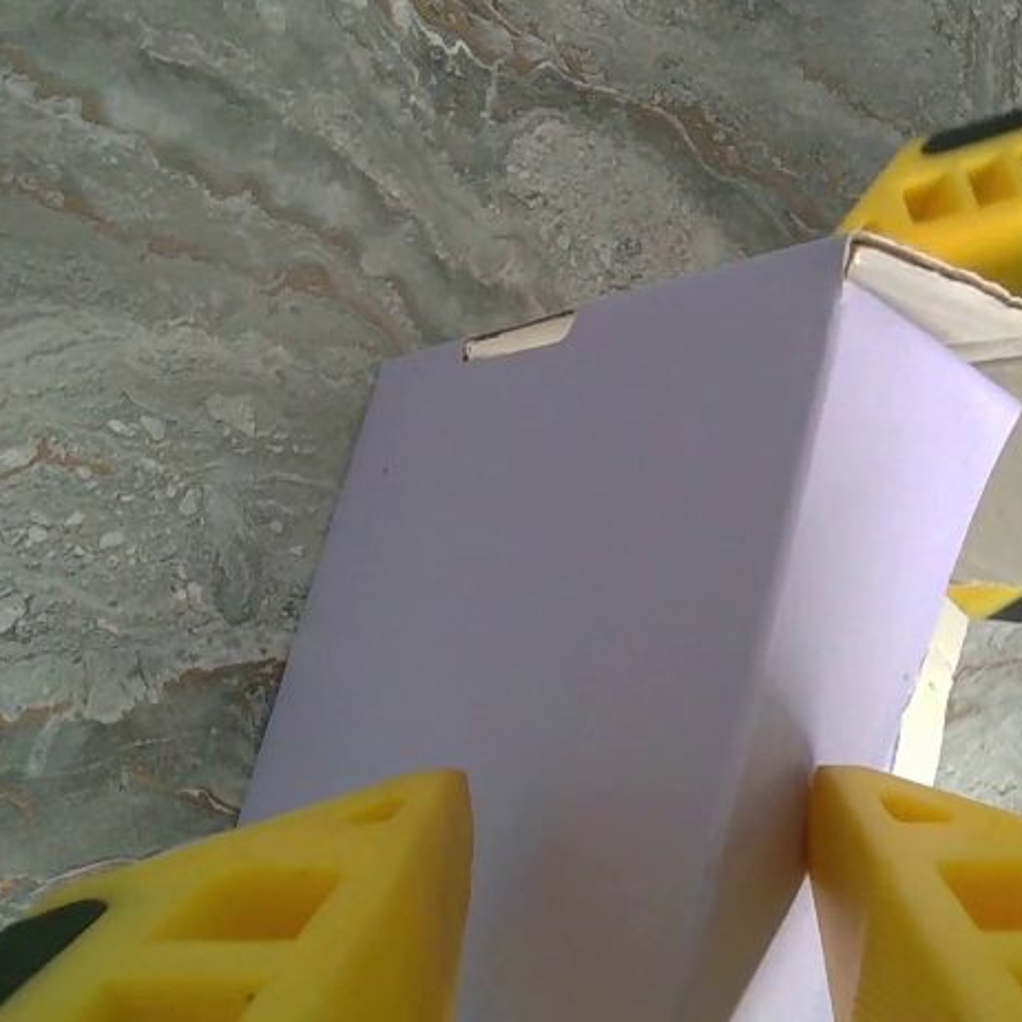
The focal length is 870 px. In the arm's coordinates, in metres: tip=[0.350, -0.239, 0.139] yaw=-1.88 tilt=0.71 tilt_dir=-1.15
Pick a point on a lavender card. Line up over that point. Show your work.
Lavender card: pixel (613, 580)
Going straight down, the gripper lands at: (635, 819)
Offset right in the image ≈ 0.003 m
Offset up in the image ≈ 0.025 m
Image right, in the arm's axes = (cos(yaw), sin(yaw)) = (cos(-1.88), sin(-1.88)) = (-0.304, -0.953)
Image up, in the arm's axes = (-sin(yaw), cos(yaw)) = (0.953, -0.304)
Move = offset right × image right + offset up × image up = 0.003 × (-0.304, -0.953) + 0.025 × (0.953, -0.304) = (0.023, -0.010) m
New position = tip + move = (0.350, -0.239) + (0.023, -0.010) = (0.373, -0.249) m
Length of the move = √(0.023² + (-0.010)²) = 0.025 m
Lined up before moving (within 0.02 m)? 0.025 ≥ 0.02, so no
